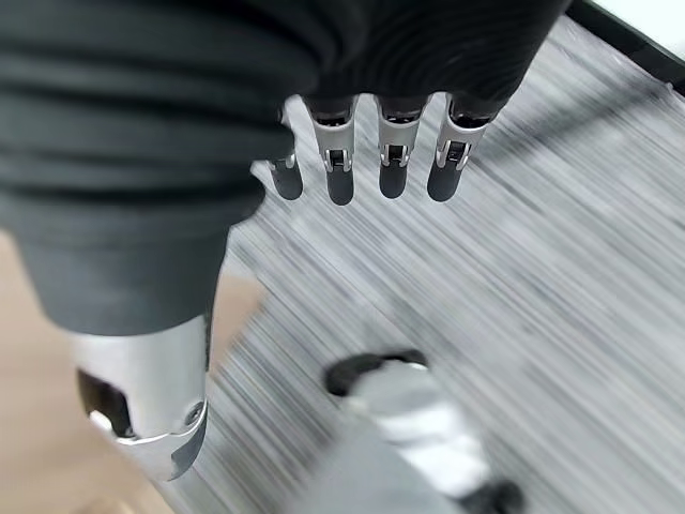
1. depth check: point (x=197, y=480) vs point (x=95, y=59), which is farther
point (x=197, y=480)
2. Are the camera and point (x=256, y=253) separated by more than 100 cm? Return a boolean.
False
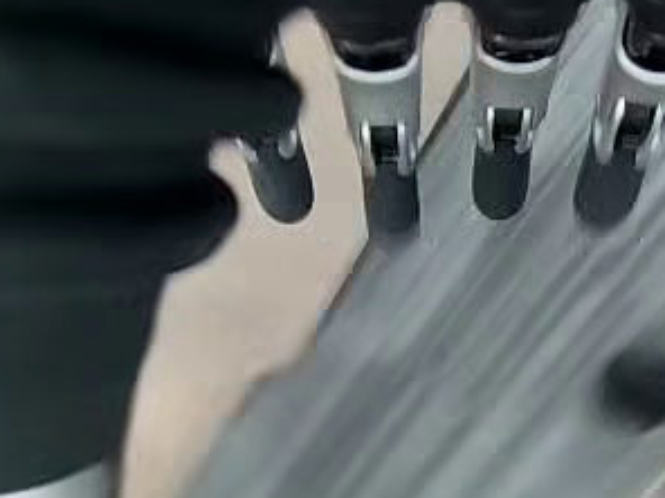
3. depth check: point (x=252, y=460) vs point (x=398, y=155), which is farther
point (x=252, y=460)
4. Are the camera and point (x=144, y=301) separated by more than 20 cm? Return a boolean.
False
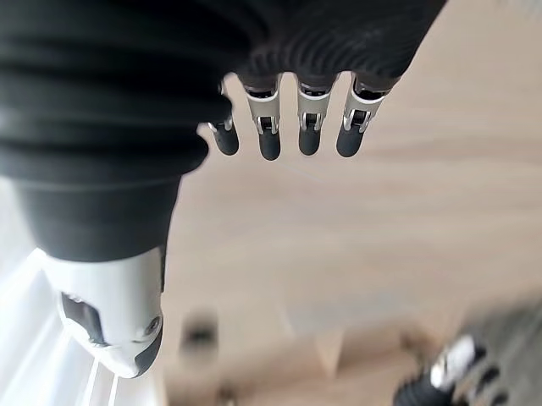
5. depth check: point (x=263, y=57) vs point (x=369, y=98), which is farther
point (x=369, y=98)
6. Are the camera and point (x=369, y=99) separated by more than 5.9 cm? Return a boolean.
True
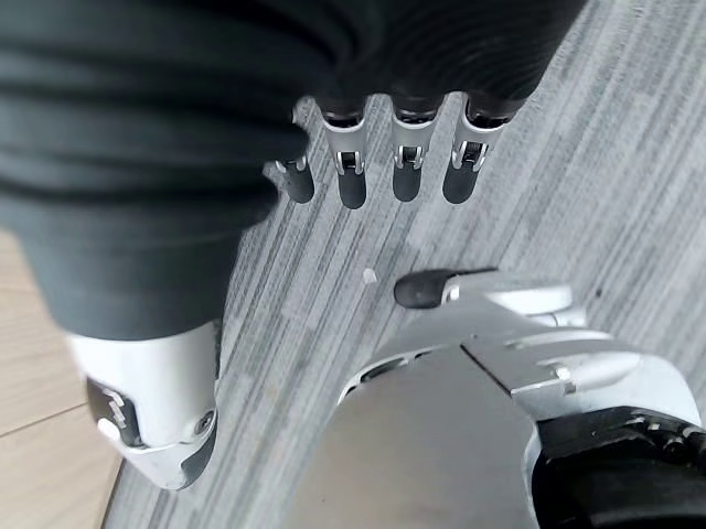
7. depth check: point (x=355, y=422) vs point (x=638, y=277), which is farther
point (x=638, y=277)
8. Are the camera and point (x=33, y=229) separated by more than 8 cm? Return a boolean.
False
